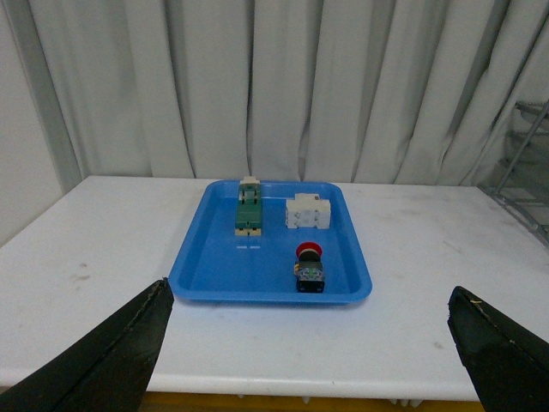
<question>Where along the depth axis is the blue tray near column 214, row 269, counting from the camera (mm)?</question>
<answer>507</answer>
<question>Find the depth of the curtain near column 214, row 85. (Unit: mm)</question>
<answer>632</answer>
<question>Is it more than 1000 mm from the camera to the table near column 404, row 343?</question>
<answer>no</answer>
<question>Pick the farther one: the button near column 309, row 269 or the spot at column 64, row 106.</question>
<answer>spot at column 64, row 106</answer>
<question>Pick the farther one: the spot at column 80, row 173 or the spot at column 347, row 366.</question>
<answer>spot at column 80, row 173</answer>
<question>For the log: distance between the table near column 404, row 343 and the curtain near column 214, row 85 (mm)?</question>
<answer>523</answer>
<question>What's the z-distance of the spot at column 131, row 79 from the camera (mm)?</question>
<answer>637</answer>
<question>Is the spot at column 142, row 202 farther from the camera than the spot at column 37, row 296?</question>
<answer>yes</answer>
